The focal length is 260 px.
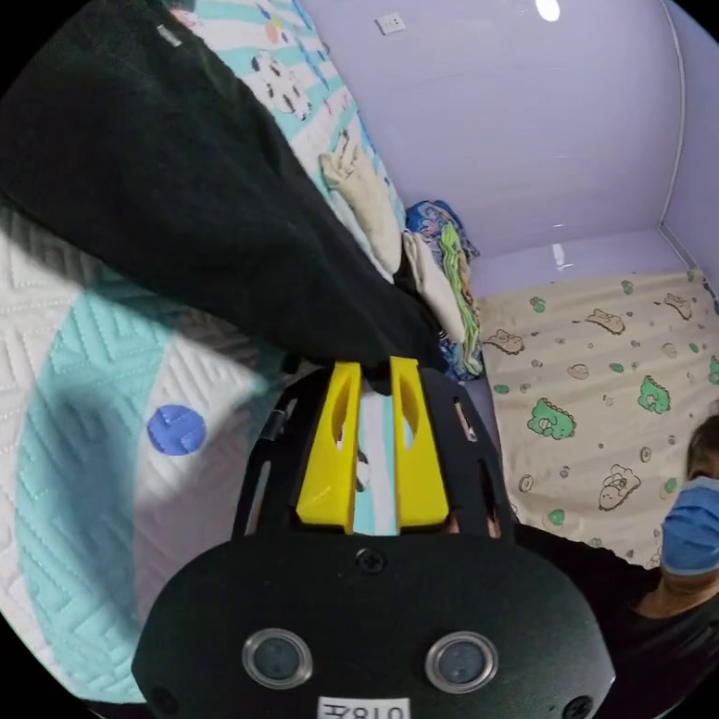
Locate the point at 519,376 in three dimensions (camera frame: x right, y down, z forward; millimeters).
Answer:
(988, 105, 1427)

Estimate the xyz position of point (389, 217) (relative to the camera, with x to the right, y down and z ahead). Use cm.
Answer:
(8.6, -42.9, 71.7)

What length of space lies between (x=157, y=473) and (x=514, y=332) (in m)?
1.92

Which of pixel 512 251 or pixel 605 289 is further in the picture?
pixel 512 251

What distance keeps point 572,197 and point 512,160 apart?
65.6 cm

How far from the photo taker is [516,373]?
1445mm

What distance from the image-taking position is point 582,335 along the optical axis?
1.33 m

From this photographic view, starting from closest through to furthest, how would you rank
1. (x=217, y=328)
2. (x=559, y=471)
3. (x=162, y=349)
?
(x=162, y=349)
(x=217, y=328)
(x=559, y=471)

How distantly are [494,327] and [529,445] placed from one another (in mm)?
858

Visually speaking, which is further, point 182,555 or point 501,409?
point 501,409

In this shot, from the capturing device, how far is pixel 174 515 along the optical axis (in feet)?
0.42

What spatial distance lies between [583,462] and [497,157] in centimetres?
200.2

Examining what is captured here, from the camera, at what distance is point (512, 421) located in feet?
4.38

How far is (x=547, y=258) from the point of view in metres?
1.78

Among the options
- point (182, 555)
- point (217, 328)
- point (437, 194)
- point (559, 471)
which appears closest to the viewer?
point (182, 555)

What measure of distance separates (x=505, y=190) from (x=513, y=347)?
1.17m

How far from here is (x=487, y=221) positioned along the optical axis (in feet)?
5.75

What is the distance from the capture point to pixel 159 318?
15.7 cm

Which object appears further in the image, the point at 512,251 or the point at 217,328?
the point at 512,251

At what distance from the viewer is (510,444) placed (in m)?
1.30

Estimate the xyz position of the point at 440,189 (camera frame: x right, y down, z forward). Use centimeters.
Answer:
(55.5, -120.7, 156.1)

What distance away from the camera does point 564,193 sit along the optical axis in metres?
1.38

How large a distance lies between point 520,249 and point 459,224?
2.292 feet
